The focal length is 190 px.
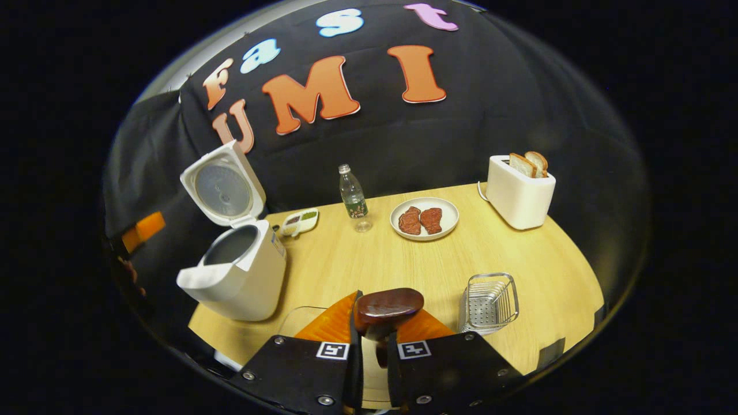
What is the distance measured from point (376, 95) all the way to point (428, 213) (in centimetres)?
50.7

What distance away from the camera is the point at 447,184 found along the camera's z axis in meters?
0.74

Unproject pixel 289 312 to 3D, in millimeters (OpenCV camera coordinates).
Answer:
(-186, 260, 336)

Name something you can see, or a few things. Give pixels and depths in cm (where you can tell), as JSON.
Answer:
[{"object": "small divided dish", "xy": [300, 222], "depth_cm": 71.0}, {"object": "wire chopstick holder", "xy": [489, 302]}, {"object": "pale wooden tabletop", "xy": [403, 253], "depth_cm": 44.3}, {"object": "plastic bottle", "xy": [353, 199], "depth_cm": 50.8}, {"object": "wooden spoon", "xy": [387, 308], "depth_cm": 7.7}, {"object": "white plate", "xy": [424, 235], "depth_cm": 47.2}]

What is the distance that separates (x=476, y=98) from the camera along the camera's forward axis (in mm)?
500

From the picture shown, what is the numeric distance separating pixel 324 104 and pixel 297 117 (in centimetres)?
12.5

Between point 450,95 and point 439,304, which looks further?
point 450,95

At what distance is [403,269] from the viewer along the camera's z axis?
0.40 metres

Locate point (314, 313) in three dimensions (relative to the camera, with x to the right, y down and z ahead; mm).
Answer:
(-119, 245, 325)

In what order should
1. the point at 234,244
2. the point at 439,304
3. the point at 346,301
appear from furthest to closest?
the point at 234,244 > the point at 439,304 > the point at 346,301

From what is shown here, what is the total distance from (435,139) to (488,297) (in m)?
0.62

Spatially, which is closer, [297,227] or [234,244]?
[234,244]

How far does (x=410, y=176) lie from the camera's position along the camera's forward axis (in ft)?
2.41

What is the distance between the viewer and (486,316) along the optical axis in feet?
0.73

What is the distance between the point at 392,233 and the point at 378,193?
313 millimetres

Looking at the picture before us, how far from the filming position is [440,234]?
43.6 centimetres

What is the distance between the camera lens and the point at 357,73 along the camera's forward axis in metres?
0.49

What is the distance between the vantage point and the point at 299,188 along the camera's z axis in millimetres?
811
